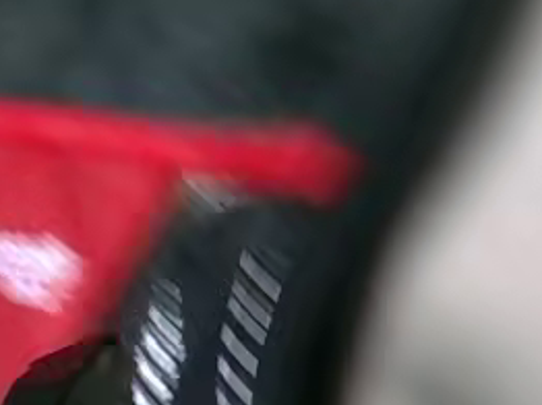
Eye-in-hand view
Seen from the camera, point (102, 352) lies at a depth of 119 millimeters.
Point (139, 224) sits 192 millimeters from the camera.
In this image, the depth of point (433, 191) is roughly 211 millimeters.
